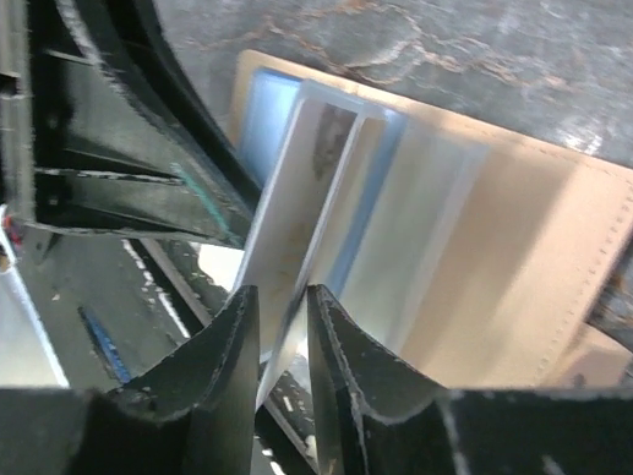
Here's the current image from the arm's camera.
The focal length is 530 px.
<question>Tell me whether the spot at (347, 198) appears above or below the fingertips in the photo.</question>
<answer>The spot at (347, 198) appears above the fingertips in the photo.</answer>
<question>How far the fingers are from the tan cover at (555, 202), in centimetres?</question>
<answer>The tan cover at (555, 202) is 8cm away.</answer>
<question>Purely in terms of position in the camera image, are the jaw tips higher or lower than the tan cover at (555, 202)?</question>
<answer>In the camera image, the jaw tips appear lower than the tan cover at (555, 202).</answer>
